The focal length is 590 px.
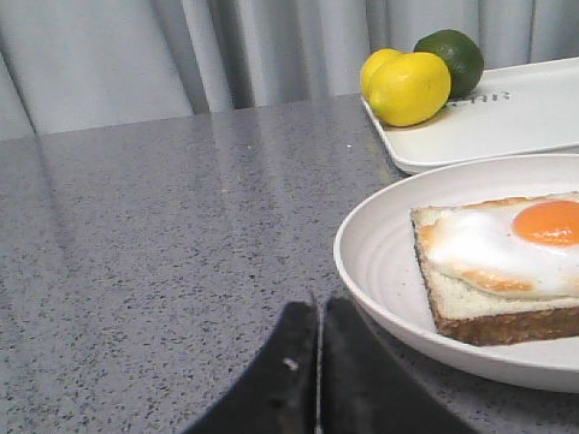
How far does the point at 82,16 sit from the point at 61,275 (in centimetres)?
38.7

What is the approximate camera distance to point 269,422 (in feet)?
0.246

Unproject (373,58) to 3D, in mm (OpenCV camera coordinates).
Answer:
(83, -156, 572)

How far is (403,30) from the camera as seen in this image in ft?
2.260

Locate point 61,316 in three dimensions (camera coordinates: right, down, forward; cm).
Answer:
(-12.0, 5.3, 32.1)

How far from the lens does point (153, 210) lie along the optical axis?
441 millimetres

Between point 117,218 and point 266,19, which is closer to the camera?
point 117,218

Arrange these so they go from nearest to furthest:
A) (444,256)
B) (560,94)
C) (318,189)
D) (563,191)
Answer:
1. (444,256)
2. (563,191)
3. (318,189)
4. (560,94)

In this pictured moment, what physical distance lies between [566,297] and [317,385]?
16.0cm

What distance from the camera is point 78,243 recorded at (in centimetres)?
40.7

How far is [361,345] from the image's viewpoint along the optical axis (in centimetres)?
9.8

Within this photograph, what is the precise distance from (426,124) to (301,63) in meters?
0.248

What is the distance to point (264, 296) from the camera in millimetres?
304

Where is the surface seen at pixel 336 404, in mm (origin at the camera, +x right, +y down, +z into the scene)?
(7, 29, 93)

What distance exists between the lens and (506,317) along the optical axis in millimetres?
229

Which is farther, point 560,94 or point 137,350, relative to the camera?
point 560,94

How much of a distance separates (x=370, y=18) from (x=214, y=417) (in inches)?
26.75

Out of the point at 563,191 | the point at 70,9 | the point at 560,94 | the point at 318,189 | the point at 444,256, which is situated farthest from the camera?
the point at 70,9

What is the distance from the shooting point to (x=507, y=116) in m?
0.505

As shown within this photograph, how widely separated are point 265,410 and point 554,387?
0.487 feet

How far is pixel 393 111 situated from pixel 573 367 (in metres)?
0.348

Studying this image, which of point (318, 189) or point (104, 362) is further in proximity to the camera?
point (318, 189)

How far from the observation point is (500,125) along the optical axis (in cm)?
48.6
